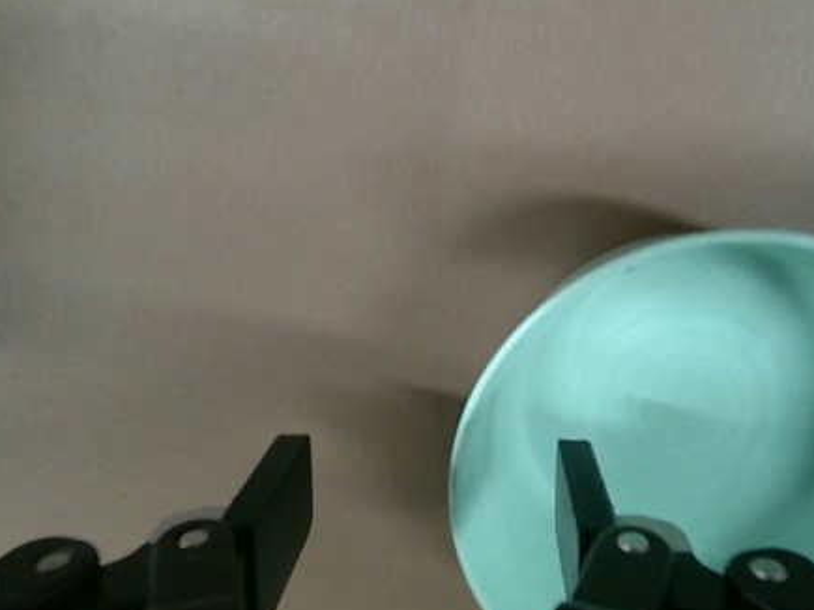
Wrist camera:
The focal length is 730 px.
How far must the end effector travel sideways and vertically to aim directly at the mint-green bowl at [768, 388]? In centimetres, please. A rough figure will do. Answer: 9 centimetres to the right and 2 centimetres up
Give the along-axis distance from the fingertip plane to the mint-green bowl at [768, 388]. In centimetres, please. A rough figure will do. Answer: 3 centimetres
